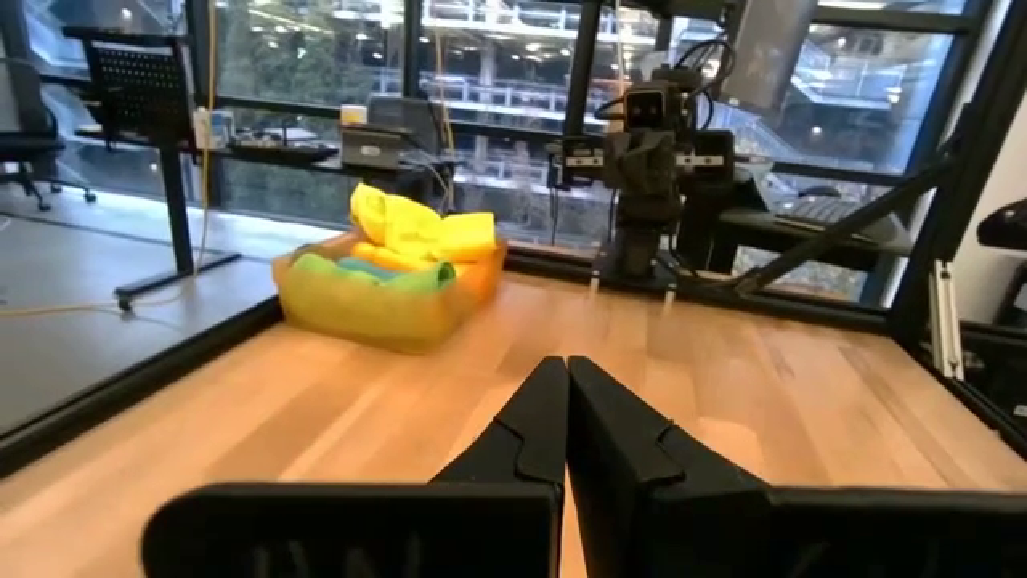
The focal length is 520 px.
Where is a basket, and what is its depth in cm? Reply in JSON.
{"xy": [393, 320], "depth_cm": 50.3}
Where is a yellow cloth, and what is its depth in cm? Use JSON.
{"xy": [405, 227], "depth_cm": 66.3}
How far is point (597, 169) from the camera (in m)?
0.606
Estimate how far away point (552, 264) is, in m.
0.799
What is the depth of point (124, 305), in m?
2.448
